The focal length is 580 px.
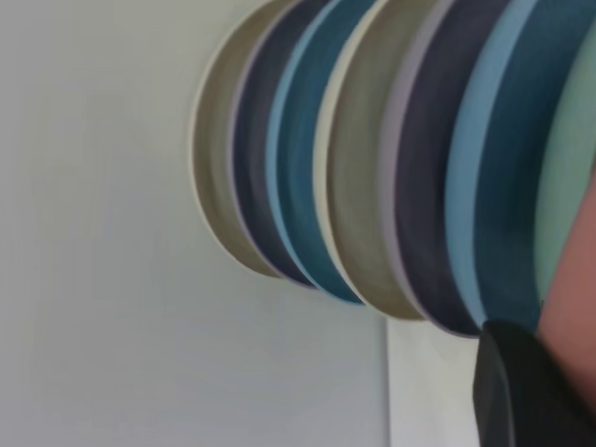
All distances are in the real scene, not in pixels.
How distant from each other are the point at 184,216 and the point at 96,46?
13.5 centimetres

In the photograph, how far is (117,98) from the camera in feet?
1.389

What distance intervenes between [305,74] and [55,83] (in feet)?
0.651

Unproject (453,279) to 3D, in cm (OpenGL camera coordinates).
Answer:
(7.4, -2.7, -27.7)

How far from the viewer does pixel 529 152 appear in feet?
0.788

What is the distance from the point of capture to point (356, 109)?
0.285 m

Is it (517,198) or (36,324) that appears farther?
(36,324)

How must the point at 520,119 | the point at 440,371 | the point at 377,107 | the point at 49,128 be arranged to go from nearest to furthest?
the point at 520,119
the point at 377,107
the point at 49,128
the point at 440,371

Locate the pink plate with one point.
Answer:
[576,282]

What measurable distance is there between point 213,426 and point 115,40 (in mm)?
315

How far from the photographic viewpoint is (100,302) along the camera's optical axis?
436mm

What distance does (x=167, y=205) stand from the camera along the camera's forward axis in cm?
44.7

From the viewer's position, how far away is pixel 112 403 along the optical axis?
44.9cm

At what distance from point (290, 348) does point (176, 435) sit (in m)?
0.119

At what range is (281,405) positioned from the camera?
0.527 m

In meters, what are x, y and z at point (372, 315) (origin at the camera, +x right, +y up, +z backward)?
(0.071, -0.089, -0.559)

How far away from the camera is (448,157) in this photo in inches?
10.31

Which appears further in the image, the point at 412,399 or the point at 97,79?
the point at 412,399
